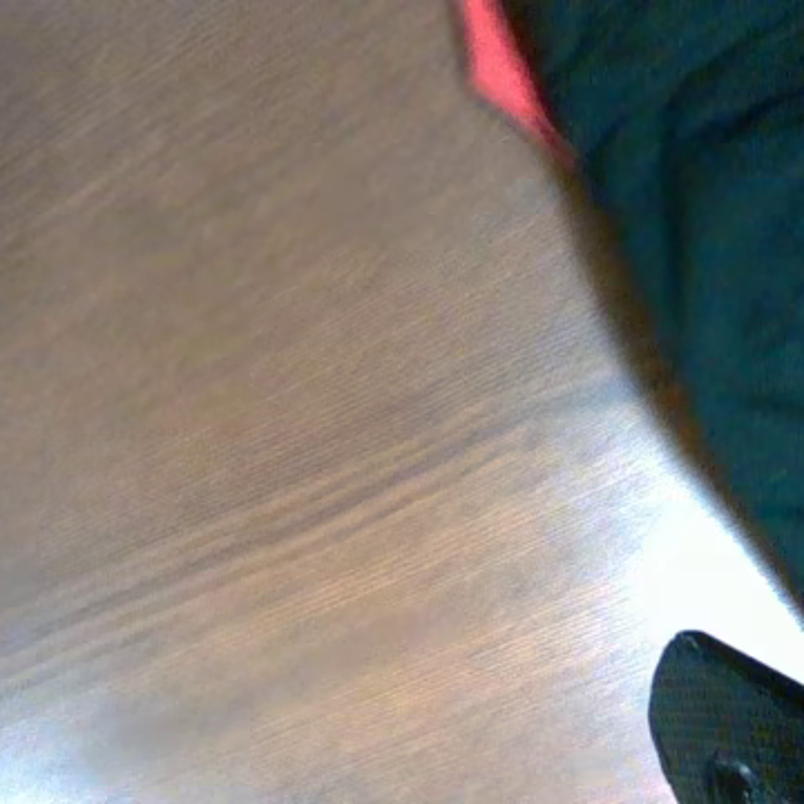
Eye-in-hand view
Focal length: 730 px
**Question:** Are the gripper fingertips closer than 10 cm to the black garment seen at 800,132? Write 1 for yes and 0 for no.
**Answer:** 0

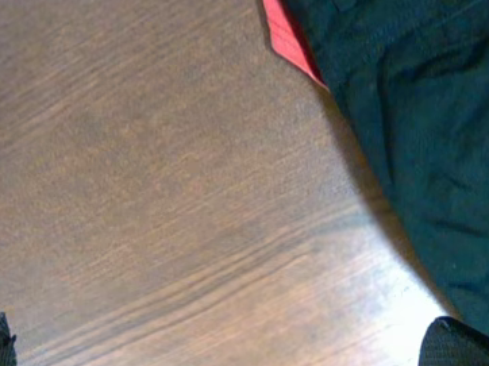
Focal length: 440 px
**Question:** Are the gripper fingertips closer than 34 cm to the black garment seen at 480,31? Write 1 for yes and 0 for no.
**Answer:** 1

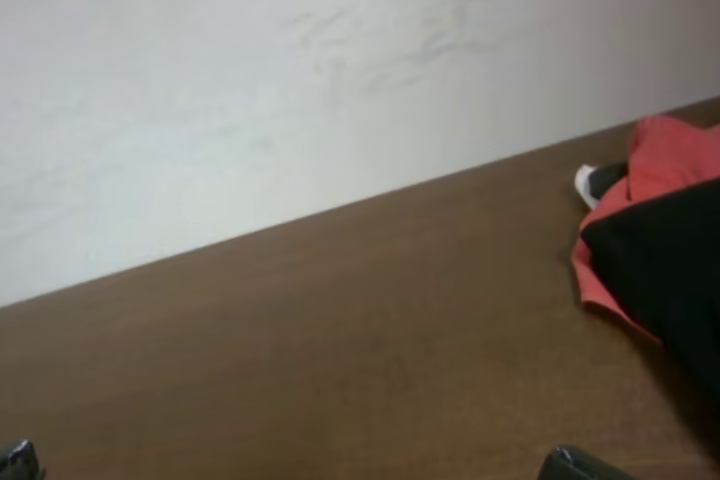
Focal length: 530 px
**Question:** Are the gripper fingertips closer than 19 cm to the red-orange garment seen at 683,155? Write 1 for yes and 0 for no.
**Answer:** 0

